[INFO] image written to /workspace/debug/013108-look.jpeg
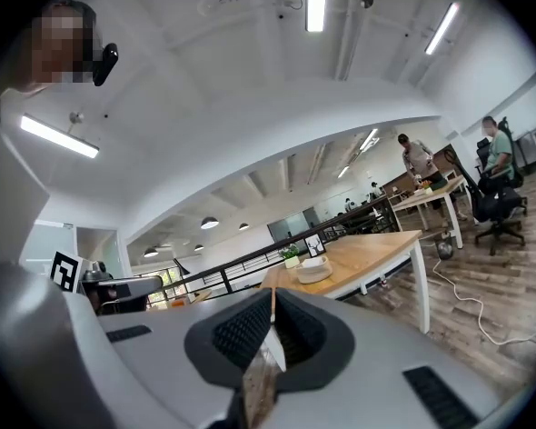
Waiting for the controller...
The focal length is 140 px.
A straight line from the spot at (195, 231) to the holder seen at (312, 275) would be 7.73 meters long.
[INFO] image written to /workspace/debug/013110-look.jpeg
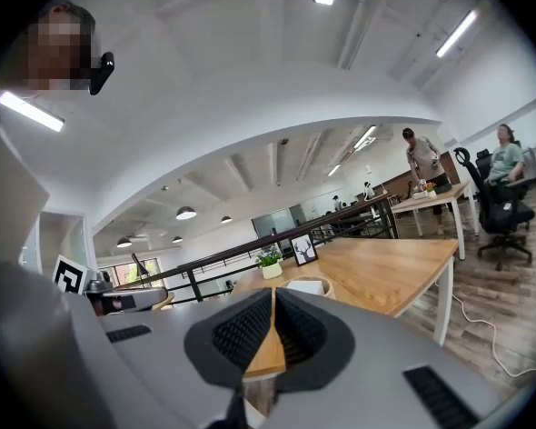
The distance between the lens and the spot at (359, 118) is 1.57 meters.
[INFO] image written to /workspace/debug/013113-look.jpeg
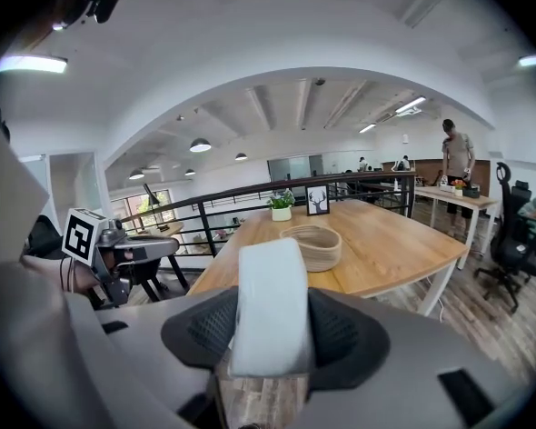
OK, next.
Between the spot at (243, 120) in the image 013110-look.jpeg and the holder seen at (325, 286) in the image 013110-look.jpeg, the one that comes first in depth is the holder seen at (325, 286) in the image 013110-look.jpeg.
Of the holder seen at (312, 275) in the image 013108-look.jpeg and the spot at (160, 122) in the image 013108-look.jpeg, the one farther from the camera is the spot at (160, 122) in the image 013108-look.jpeg.
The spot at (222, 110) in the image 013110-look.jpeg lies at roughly 1.62 meters from the camera.
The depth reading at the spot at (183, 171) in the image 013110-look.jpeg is 1.62 meters.
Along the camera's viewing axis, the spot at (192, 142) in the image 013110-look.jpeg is 1.56 meters out.
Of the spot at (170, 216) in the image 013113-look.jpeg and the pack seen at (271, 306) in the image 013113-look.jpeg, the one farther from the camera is the spot at (170, 216) in the image 013113-look.jpeg.
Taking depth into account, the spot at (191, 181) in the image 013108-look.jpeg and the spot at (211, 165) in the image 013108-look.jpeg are 0.43 meters apart.
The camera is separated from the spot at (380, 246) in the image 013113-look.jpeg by 0.40 meters.
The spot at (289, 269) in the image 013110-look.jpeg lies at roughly 0.87 meters from the camera.
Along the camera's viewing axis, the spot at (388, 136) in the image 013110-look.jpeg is 3.36 meters out.
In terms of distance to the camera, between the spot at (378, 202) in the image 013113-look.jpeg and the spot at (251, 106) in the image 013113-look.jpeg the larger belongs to the spot at (251, 106) in the image 013113-look.jpeg.
